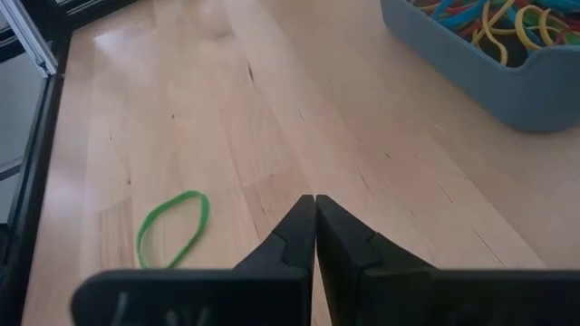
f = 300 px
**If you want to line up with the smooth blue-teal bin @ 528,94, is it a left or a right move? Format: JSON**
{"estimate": "right"}

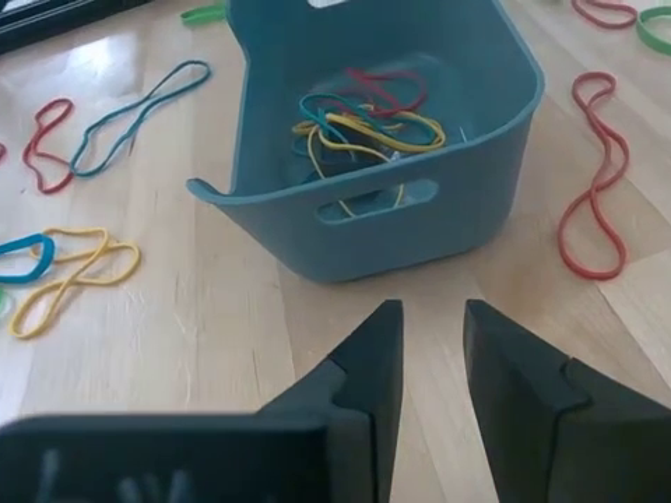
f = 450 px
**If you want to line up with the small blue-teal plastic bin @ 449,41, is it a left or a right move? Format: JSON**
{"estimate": "right"}

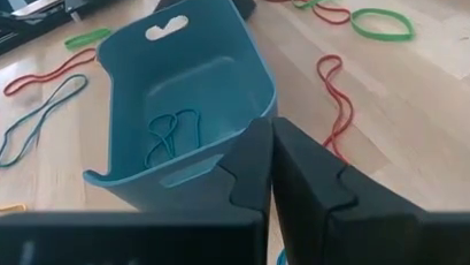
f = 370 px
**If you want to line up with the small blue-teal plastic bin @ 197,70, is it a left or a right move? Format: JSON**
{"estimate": "left"}

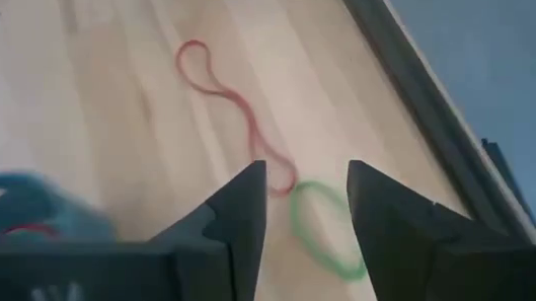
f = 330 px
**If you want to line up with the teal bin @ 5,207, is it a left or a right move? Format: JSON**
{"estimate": "left"}

